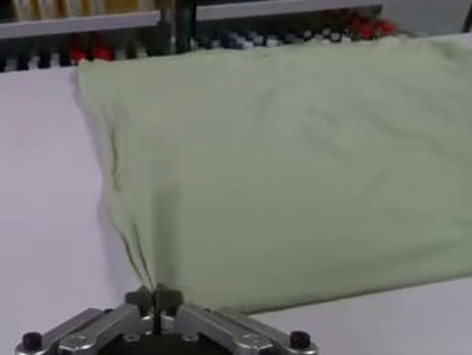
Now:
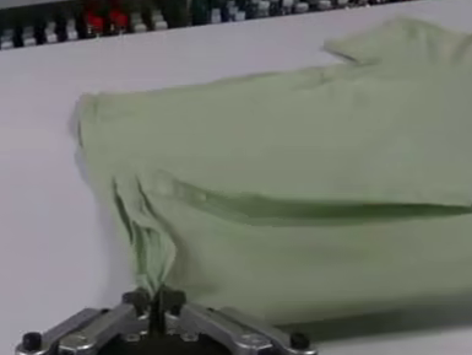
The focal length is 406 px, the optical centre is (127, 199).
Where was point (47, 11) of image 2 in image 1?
[31, 47]
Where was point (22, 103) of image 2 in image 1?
out of view
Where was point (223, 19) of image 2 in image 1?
hidden
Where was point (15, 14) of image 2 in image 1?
out of view
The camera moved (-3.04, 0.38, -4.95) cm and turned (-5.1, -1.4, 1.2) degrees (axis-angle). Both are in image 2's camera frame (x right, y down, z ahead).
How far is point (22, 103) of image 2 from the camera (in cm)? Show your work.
In image 1: out of view, so can't triangulate
Depth ≈ 48.4 cm
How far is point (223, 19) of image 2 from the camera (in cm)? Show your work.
In image 1: hidden, so can't triangulate
Depth ≈ 137.9 cm
